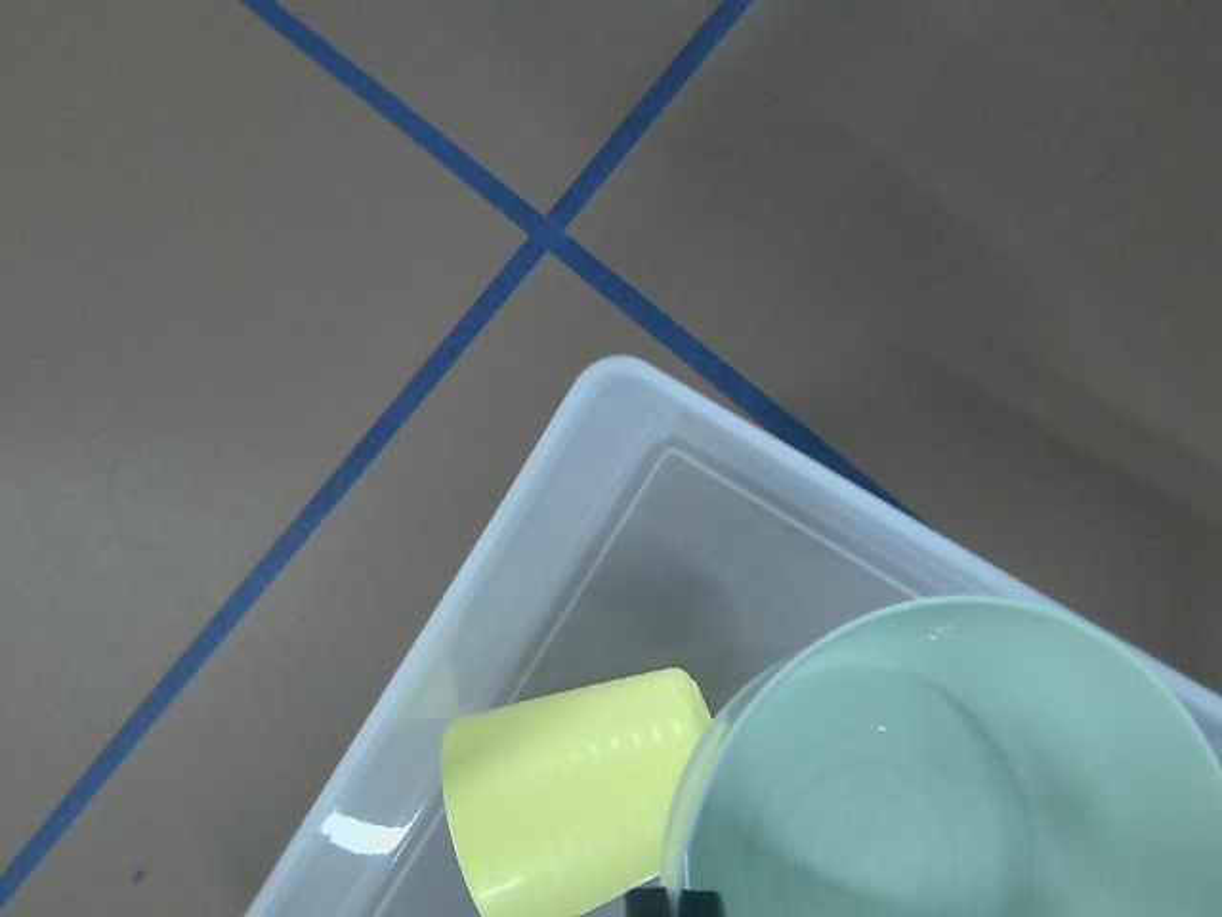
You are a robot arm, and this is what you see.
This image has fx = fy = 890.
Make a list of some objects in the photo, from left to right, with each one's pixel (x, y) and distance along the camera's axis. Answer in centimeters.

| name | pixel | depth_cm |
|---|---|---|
| yellow-green cup | [556, 805] | 27.0 |
| clear plastic bin | [650, 524] | 33.9 |

